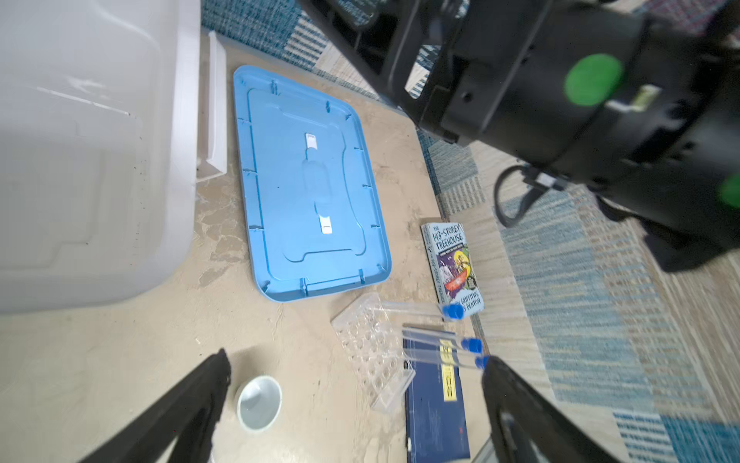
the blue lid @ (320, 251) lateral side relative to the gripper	Left
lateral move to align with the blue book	137 millimetres to the right
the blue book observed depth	431 millimetres
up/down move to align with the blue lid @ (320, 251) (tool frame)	121 millimetres down
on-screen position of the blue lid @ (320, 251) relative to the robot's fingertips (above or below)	Above
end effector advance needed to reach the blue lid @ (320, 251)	268 millimetres
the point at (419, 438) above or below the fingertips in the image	Below
